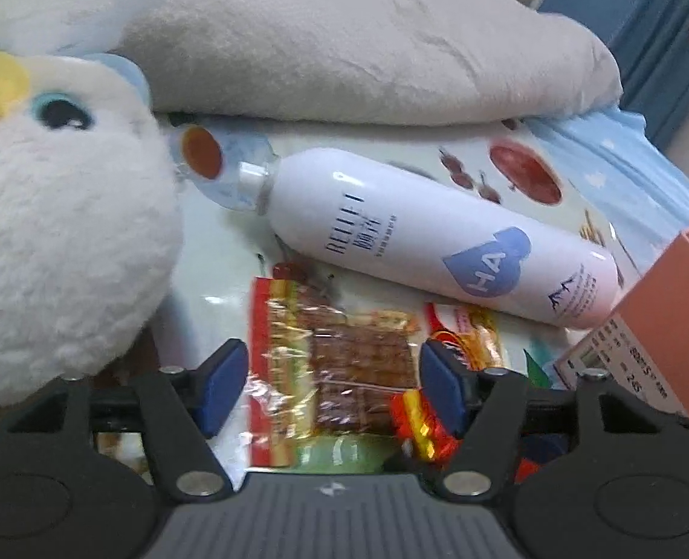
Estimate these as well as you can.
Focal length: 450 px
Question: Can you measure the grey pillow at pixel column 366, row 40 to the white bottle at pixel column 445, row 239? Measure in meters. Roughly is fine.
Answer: 0.19 meters

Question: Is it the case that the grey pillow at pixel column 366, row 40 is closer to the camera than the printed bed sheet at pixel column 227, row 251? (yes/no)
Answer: no

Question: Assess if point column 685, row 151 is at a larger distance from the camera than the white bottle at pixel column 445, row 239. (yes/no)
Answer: yes

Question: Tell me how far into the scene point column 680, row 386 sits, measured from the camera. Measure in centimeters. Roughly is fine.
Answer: 18 centimeters

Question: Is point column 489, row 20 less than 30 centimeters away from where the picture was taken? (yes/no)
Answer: no

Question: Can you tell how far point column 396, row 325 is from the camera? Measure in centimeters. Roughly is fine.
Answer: 23 centimeters

